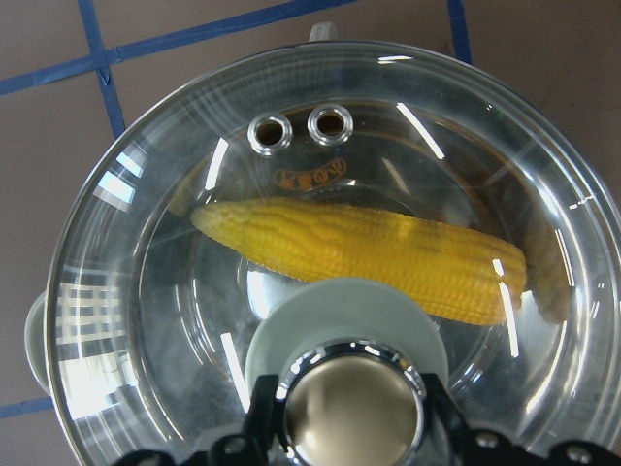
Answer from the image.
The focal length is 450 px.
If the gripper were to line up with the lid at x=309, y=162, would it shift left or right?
From what I can see, left.
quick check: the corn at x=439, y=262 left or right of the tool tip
The corn at x=439, y=262? right.
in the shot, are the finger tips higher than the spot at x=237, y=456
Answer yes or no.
Yes.
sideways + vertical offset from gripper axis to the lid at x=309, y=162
Shift 14 mm to the left and 88 mm up.
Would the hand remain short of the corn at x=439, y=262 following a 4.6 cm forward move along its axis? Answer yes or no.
yes
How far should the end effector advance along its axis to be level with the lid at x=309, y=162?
Approx. 79 mm.
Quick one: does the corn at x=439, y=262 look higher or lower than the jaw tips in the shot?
In the shot, the corn at x=439, y=262 appears higher than the jaw tips.
